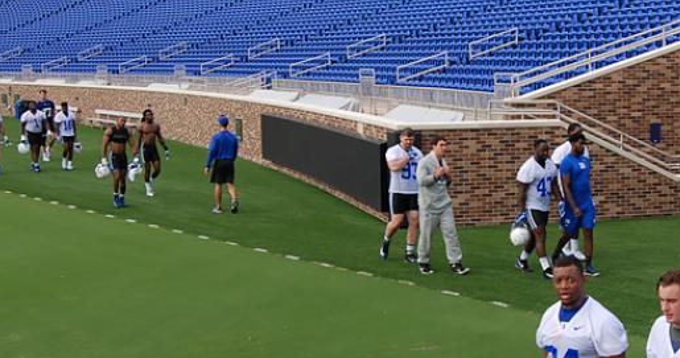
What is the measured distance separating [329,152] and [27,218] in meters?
5.83

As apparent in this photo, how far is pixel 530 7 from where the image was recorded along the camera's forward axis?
3086 cm

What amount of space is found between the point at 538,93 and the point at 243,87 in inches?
565

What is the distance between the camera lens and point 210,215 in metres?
20.2

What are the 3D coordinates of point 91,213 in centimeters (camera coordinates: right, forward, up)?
(-391, 2029, -56)

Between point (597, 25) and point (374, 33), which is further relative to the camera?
point (374, 33)

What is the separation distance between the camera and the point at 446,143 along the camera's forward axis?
18.9 metres

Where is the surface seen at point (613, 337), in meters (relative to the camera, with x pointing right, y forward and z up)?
(1.43, 6.31, -0.84)

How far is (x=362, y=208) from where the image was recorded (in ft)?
68.6

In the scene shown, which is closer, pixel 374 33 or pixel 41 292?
pixel 41 292

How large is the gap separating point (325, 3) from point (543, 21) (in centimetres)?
1428

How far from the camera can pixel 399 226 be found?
1575 cm

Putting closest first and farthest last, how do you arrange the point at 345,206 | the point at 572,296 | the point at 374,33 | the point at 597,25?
the point at 572,296 < the point at 345,206 < the point at 597,25 < the point at 374,33

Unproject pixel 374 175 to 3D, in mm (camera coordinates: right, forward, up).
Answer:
(569, 20183, 64)

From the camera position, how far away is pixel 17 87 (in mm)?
45923

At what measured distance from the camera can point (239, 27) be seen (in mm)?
43295

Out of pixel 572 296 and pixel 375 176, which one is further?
pixel 375 176

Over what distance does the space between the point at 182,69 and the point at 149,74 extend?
222cm

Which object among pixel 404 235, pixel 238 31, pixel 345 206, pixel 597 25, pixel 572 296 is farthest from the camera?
pixel 238 31

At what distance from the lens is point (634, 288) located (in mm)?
13920

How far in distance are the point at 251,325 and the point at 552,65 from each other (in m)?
11.1

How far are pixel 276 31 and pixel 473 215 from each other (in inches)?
891

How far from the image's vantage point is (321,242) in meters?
17.5
